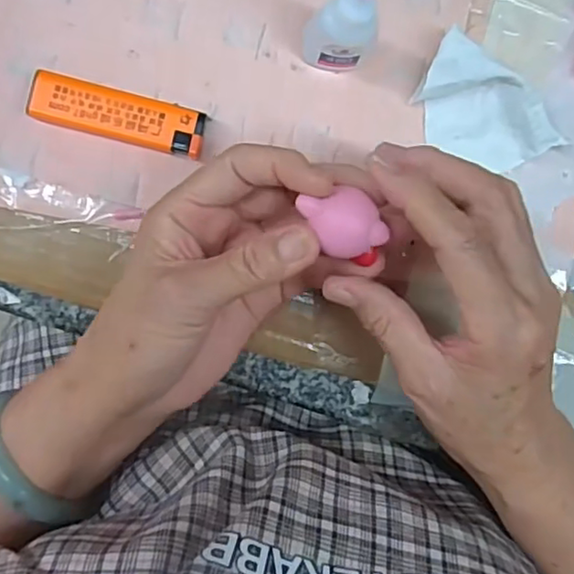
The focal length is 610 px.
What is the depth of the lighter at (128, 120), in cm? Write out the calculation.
Endpoints: (29, 91), (203, 137)
Actual span ≈ 8.7 cm
Apparent span = √((203 - 29)² + (137 - 91)²) = 180 px
Distance from the camera = focal length × actual span / apparent span = 610 × 8.7 / 180 = 29.5 cm
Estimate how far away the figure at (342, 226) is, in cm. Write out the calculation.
Endpoints: (331, 192), (373, 264)
Actual span ≈ 3.4 cm
Apparent span = √((373 - 331)² + (264 - 192)²) = 83 px
Distance from the camera = focal length × actual span / apparent span = 610 × 3.4 / 83 = 25.0 cm
